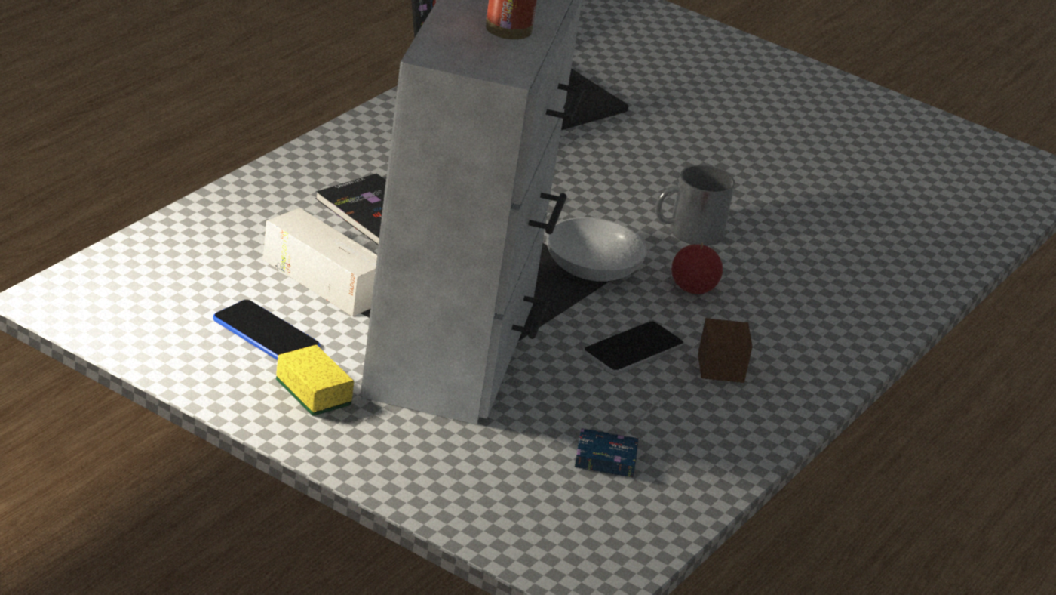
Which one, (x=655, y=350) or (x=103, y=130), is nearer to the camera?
(x=655, y=350)

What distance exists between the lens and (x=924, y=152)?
13.342ft

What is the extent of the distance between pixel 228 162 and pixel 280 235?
63.68 inches

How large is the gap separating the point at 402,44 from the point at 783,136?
1.753 metres

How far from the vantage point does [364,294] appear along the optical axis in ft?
11.051

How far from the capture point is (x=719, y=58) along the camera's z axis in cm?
427.6

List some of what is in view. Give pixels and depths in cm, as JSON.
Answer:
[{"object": "mug", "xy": [699, 205], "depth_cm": 364.7}]

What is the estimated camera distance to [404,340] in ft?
10.309

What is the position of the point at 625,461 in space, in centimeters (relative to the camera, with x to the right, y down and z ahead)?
(13.1, 21.9, 312.6)

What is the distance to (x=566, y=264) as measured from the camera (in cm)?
350.9

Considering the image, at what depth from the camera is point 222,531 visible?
3.940 m

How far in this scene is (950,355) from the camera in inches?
186.72

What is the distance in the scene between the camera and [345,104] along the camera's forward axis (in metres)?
5.302

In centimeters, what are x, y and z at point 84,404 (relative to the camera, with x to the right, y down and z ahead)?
(-79.6, 19.1, 419.3)

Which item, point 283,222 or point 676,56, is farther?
point 676,56

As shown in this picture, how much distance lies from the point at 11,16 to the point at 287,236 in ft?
7.458

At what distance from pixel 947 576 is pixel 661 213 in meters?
0.926

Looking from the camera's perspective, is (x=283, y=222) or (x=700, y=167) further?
(x=700, y=167)
